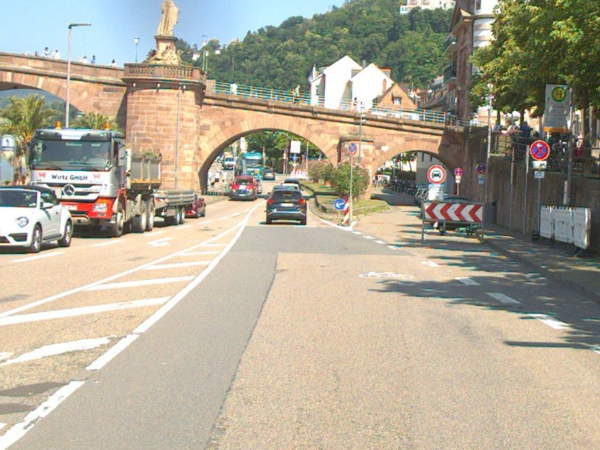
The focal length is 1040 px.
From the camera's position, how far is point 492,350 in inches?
383

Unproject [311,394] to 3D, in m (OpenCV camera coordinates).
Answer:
(0.09, 1.19, 7.71)

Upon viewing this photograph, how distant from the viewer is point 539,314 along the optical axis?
495 inches

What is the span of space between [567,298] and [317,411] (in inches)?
330

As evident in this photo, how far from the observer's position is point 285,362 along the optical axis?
9136 mm

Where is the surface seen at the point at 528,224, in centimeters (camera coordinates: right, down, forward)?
(835, -2, 3775)

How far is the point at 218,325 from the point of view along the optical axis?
37.5ft

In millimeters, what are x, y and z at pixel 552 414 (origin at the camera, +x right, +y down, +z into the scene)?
(1725, 1231, 7047)

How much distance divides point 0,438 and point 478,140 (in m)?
58.7

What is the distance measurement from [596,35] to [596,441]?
64.4 feet

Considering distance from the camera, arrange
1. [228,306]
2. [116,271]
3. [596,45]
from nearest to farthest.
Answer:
[228,306] → [116,271] → [596,45]

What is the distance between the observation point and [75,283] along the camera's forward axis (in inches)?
618

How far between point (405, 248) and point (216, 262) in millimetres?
7398

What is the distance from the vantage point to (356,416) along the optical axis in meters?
6.99

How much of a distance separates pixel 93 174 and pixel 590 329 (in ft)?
71.8

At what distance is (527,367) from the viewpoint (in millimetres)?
8735

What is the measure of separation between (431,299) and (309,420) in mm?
7781

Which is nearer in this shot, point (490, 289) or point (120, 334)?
point (120, 334)

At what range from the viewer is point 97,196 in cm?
3098

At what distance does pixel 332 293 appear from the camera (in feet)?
49.2

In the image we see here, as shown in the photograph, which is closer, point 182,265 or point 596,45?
point 182,265

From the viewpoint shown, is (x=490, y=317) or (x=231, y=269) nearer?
(x=490, y=317)

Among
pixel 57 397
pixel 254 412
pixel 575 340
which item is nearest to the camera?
pixel 254 412
